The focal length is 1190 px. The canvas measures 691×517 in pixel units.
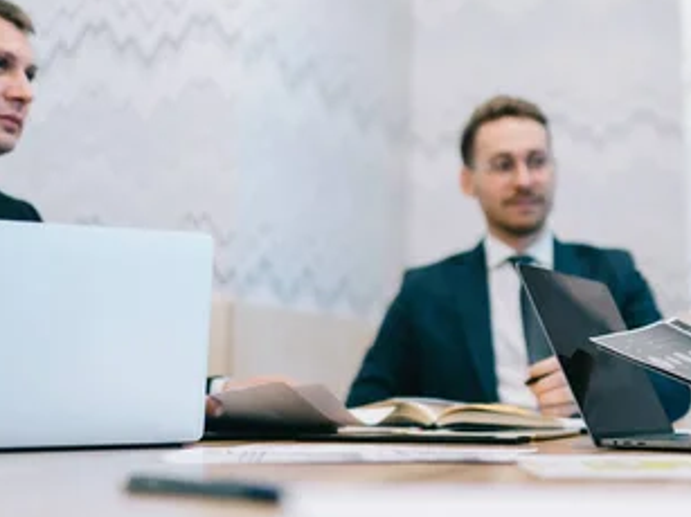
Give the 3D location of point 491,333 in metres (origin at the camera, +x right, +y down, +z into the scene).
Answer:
(0.33, 0.17, 2.66)

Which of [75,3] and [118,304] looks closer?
[118,304]

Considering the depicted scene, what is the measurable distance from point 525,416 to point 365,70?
78.0 inches

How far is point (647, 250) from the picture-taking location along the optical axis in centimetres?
332

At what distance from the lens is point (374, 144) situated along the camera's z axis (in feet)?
11.1

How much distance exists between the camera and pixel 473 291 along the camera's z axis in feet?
8.88

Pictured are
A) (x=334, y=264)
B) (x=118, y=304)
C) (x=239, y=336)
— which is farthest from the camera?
(x=334, y=264)

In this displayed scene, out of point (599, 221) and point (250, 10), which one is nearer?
point (250, 10)

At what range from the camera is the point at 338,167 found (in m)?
3.19

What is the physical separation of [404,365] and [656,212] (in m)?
1.03

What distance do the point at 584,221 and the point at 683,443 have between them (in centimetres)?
229

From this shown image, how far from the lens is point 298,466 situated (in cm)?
91

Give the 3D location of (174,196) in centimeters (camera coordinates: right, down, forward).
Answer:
(-39, -14, 278)

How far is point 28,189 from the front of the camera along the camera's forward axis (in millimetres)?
2922

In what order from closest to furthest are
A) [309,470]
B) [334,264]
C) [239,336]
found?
1. [309,470]
2. [239,336]
3. [334,264]

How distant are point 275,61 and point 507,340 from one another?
0.86 metres

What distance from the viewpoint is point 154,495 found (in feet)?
2.26

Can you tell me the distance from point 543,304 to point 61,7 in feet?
6.57

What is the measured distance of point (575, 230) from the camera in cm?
339

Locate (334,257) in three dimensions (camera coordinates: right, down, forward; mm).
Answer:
(-28, -4, 3166)

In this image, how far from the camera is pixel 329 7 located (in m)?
3.14

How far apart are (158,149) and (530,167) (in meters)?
0.86

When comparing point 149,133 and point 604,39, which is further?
point 604,39
